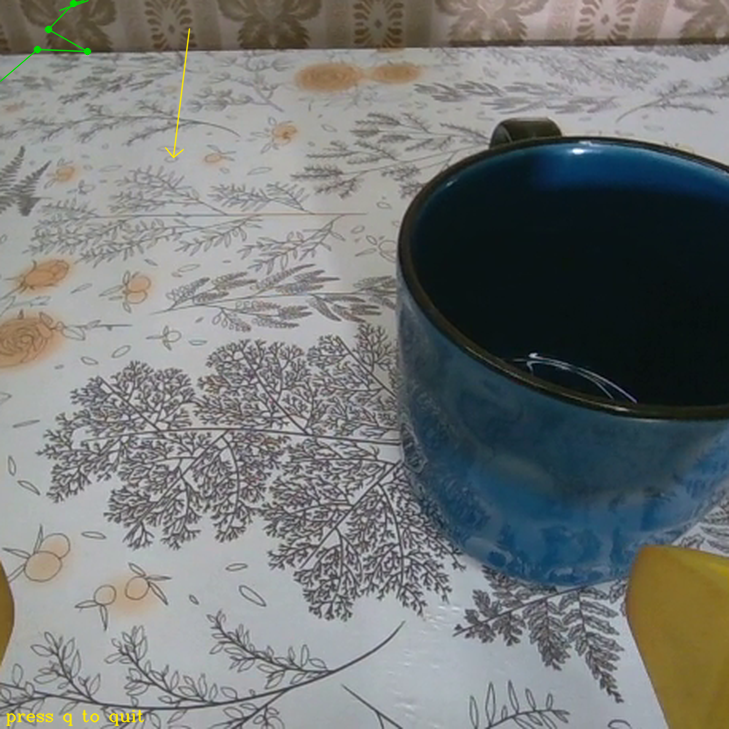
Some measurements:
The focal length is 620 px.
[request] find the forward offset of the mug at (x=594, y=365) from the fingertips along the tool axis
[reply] 10.8 centimeters
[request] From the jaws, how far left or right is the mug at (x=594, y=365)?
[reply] 9.1 centimeters right
